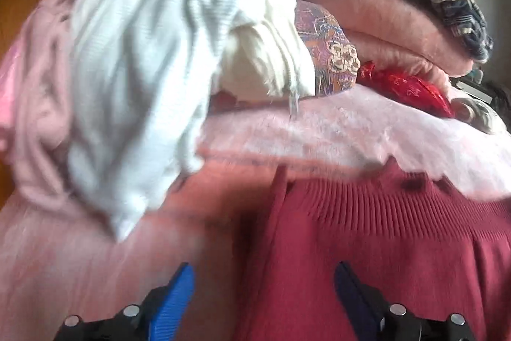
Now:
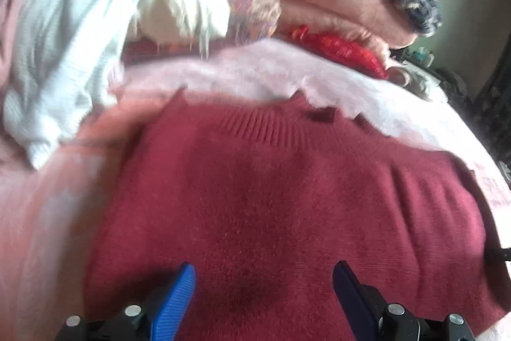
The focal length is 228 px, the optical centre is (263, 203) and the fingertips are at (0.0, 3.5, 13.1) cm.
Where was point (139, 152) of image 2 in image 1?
[258, 248]
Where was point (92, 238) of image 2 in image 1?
[218, 337]
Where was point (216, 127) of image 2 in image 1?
[326, 215]
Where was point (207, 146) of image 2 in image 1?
[323, 241]
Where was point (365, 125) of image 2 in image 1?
[449, 188]
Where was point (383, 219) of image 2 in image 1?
[465, 296]
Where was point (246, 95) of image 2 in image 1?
[340, 162]
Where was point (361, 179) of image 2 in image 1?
[451, 260]
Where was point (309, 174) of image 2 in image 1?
[412, 265]
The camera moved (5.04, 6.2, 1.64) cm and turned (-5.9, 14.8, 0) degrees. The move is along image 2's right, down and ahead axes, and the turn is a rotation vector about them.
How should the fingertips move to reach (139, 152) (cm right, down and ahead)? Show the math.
In image 1: (258, 248)
Lens distortion: too large to triangulate
Depth ~ 16.9 cm
Right of the camera ~ -10.4 cm
Down from the camera ~ -4.3 cm
From the fingertips = (right, down, depth) - fingertips = (-10.4, -4.3, 16.9) - (0.0, 3.5, 13.1) = (-10.4, -7.8, 3.8) cm
Is that point where the fingertips would close? no
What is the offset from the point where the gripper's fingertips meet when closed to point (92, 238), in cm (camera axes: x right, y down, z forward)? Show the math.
In image 1: (218, 337)
Lens distortion: too large to triangulate
Depth ~ 14.7 cm
Right of the camera ~ -14.0 cm
Down from the camera ~ 2.9 cm
From the fingertips = (right, down, depth) - fingertips = (-14.0, 2.9, 14.7) - (0.0, 3.5, 13.1) = (-14.0, -0.6, 1.6) cm
Is that point where the fingertips would close? no
